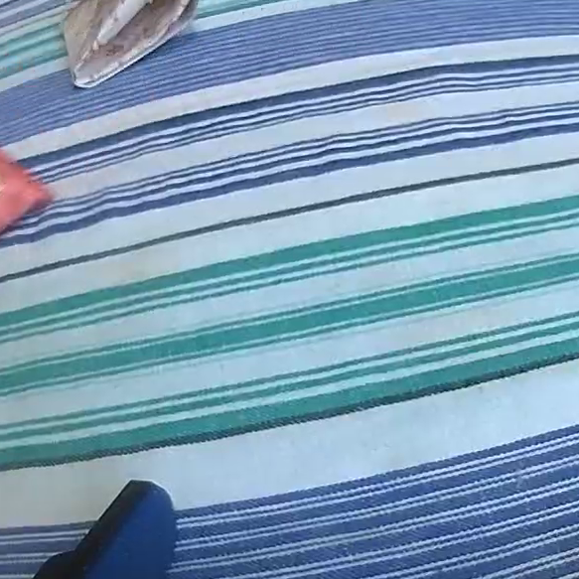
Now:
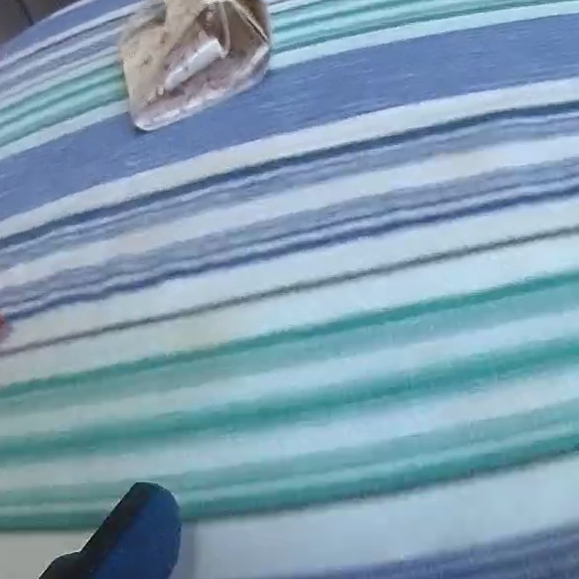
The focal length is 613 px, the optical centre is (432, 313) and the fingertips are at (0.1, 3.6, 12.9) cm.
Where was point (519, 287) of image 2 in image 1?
[458, 221]
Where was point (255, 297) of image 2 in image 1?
[194, 232]
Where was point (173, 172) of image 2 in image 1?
[110, 121]
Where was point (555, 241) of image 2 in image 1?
[492, 181]
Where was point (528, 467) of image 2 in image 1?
[474, 386]
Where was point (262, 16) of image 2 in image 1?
out of view
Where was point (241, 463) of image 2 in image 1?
[180, 389]
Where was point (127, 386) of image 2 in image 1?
[63, 321]
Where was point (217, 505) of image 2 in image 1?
[156, 432]
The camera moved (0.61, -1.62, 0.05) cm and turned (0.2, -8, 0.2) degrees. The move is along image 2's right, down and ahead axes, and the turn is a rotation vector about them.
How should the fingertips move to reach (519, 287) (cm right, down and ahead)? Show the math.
Same point in image 1: (458, 221)
Lens distortion: small
Without the rotation = (458, 221) rotated by (-0.2, 8, -0.2) degrees = (544, 222)
Shift in y = 222 - 287 = -65 px
Pixels from centre = 222 - 313 = -91 px
Depth = (focal length * move down - pixels from centre * move ahead) / shift = (613 * (-1.62) - (-91) * 0.05) / (-65) = (-993.06 - (-4.55)) / (-65) = -988.51 / (-65) = 15.2 cm
Right of the camera = (x - centre x) * depth / focal length = (519 - 432) * 15.2 / 613 = 2.2 cm
Down from the camera = (y - centre y) * depth / focal length = (287 - 313) * 15.2 / 613 = -0.6 cm
From the fingertips = (right, down, depth) - fingertips = (2.2, -0.6, 15.2) - (0.1, 3.6, 12.9) = (2.1, -4.2, 2.3) cm
Would closing now pinch that exact spot? no
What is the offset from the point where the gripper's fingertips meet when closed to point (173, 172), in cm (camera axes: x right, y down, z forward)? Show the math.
Same point in image 1: (110, 121)
Lens distortion: too large to triangulate
Estimated depth ≈ 19.7 cm
Right of the camera ≈ -9.1 cm
Down from the camera ≈ -4.9 cm
From the fingertips = (right, down, depth) - fingertips = (-9.1, -4.9, 19.7) - (0.1, 3.6, 12.9) = (-9.2, -8.5, 6.8) cm
Would closing now pinch that exact spot? no
